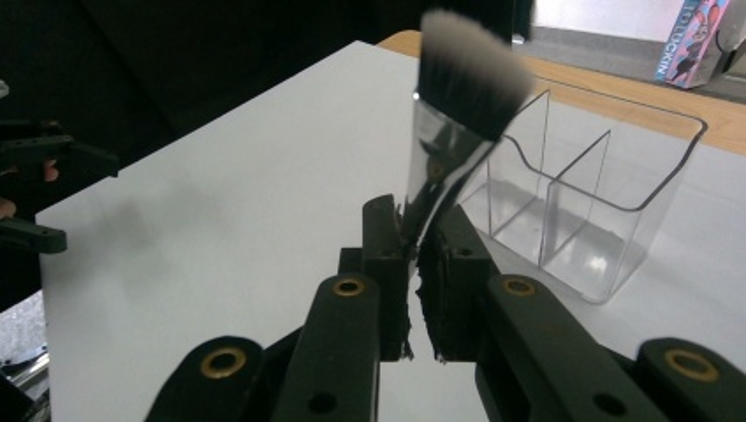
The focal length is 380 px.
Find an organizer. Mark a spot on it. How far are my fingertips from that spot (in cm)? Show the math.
Where the fingertips would meet: at (402, 232), depth ~ 11.2 cm
Organizer: at (569, 196), depth ~ 19.6 cm
Ahead = object depth - fingertip depth = 19.6 - 11.2 = 8.4 cm
Right of the fingertips ~ 9.2 cm
Down from the fingertips ~ -1.4 cm
Straight-line distance = sqrt(ahead**2 + right**2 + down**2) = sqrt(8.4**2 + 9.2**2 + (-1.4)**2) = 12.5 cm
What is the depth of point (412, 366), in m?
0.236
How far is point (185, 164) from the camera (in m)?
0.467
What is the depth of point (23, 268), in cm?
120.9
